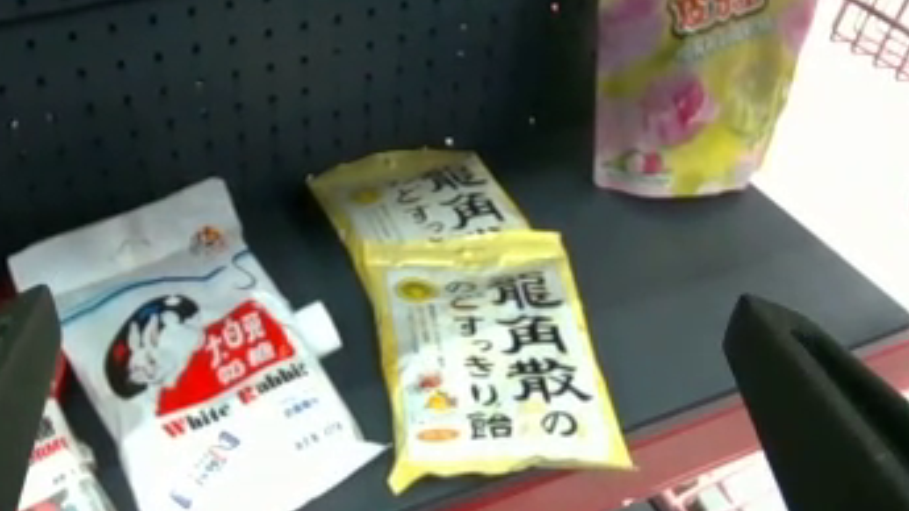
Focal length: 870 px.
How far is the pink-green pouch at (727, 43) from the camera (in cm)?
63.7
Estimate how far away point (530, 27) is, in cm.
63.2
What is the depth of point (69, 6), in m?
0.50
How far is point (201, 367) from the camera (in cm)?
48.0
